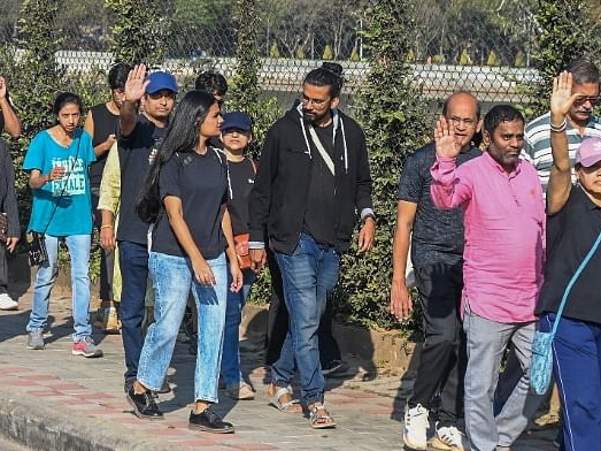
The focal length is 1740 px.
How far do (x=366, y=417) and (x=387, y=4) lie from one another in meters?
3.33

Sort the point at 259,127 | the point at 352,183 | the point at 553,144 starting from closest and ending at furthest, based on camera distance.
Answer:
the point at 553,144, the point at 352,183, the point at 259,127

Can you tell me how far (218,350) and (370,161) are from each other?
3161mm

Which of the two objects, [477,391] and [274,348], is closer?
[477,391]

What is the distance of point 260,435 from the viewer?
996 centimetres

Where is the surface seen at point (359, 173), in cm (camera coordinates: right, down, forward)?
(36, -32, 1059)

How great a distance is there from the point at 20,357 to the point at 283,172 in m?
3.09

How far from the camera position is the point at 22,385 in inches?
442

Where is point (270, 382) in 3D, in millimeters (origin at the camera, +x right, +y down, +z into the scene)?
(-189, 994, 11057)

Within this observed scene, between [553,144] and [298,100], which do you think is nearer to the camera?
[553,144]

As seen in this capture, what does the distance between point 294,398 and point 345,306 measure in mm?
1995

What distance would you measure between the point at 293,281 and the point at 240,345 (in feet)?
10.4

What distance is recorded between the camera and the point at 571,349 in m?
8.01

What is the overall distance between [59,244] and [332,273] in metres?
3.46

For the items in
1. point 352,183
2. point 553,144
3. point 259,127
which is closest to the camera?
point 553,144

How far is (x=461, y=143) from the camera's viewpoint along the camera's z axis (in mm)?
9294

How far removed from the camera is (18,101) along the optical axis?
17320mm

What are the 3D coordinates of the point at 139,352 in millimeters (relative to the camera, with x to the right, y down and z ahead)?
(-1030, 814, 11202)

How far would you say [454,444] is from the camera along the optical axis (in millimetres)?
9688

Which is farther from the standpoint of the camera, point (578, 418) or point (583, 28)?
point (583, 28)

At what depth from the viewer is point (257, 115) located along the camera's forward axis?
14026mm

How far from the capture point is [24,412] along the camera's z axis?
10.4 metres

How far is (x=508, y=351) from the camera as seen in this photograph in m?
9.13
